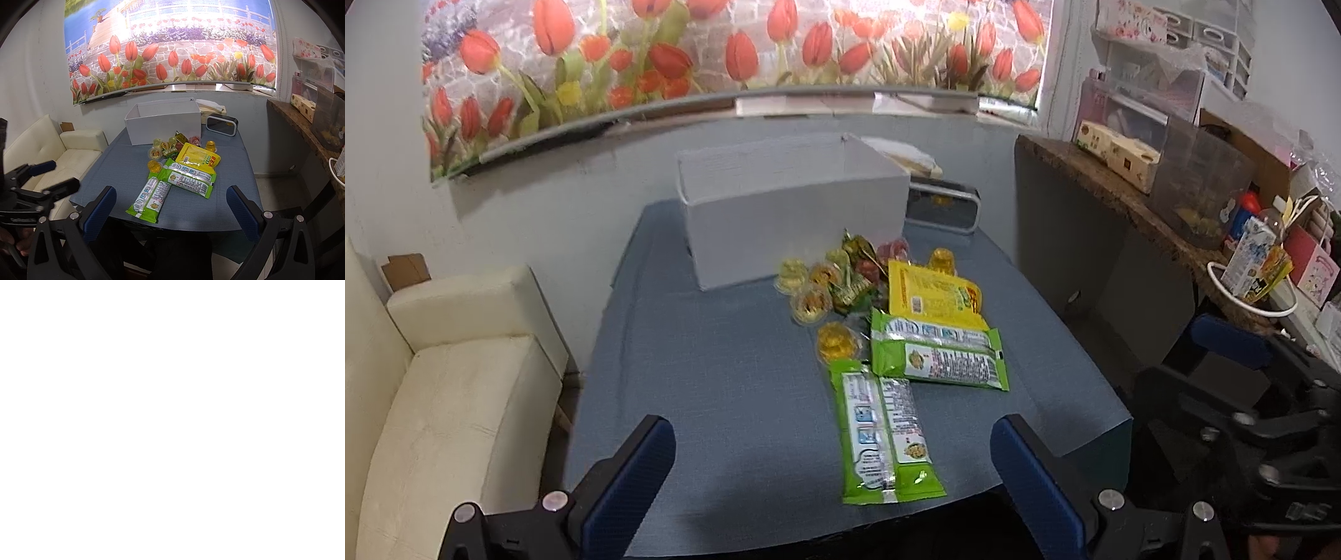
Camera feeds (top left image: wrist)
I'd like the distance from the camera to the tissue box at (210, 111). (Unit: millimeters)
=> ~564 mm.
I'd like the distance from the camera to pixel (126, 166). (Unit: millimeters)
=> ~437 mm.
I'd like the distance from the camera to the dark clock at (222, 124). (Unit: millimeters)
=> ~513 mm.
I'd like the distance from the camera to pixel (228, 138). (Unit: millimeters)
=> ~504 mm.
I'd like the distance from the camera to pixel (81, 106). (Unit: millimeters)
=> ~907 mm.
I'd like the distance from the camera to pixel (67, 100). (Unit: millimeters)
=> ~896 mm.
